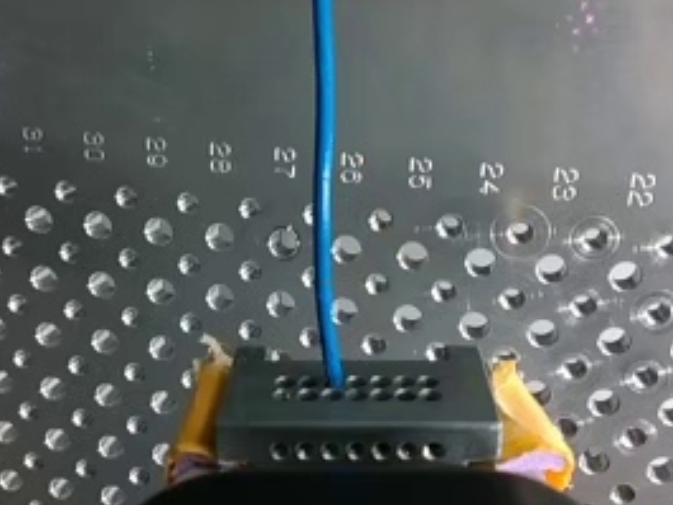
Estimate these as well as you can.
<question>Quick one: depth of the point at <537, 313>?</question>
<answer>The distance from the camera to the point at <537, 313> is 8.8 inches.</answer>
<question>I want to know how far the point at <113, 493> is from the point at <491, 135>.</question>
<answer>The distance of the point at <113, 493> from the point at <491, 135> is about 7.2 inches.</answer>
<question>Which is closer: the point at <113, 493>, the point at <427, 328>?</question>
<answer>In the comparison between the point at <113, 493> and the point at <427, 328>, the closer to the camera is the point at <427, 328>.</answer>
